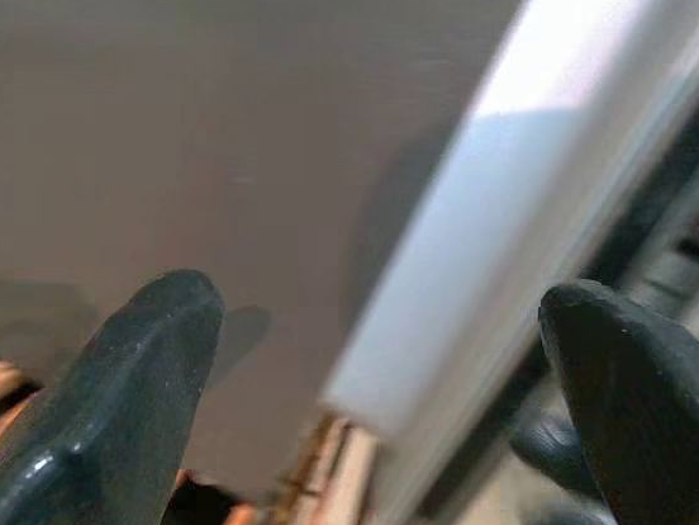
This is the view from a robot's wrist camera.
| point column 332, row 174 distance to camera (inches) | 9.5 |
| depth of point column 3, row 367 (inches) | 12.2 |
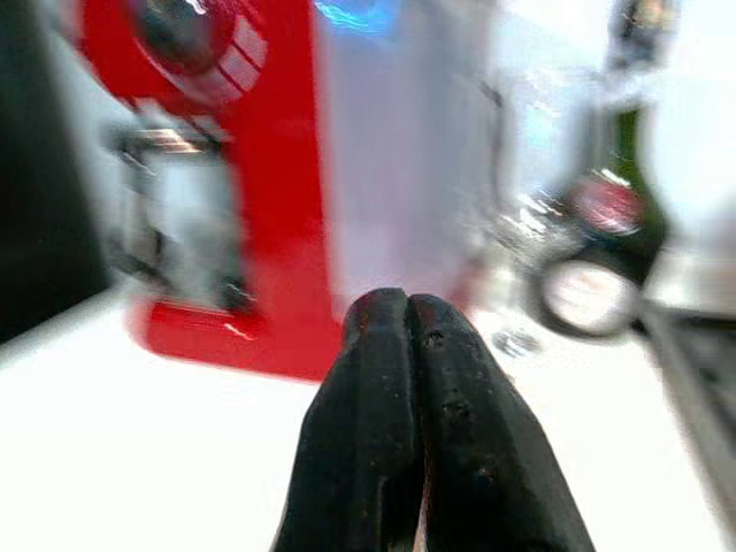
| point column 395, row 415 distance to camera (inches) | 2.4 |
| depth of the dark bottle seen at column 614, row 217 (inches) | 12.2 |
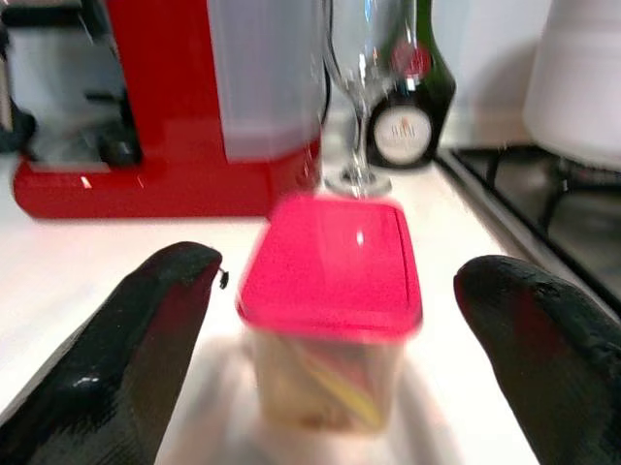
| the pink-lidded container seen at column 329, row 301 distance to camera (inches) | 5.0 |
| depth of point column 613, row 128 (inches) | 10.9 |
